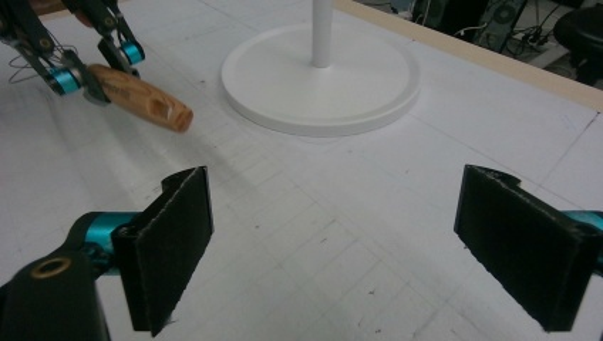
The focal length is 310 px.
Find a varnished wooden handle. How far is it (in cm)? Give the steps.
Position in the image: (131, 93)
Endpoints: (131, 112), (145, 82)
Size in pixels = sqrt((145 - 131)^2 + (112 - 82)^2) = 33 px
Physical size ≈ 2.1 cm
Depth = focal length * physical size / size in pixels = 310 * 2.1 / 33 = 19.7 cm
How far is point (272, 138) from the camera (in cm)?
26.2
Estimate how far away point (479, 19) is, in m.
1.355
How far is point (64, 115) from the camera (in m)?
0.292
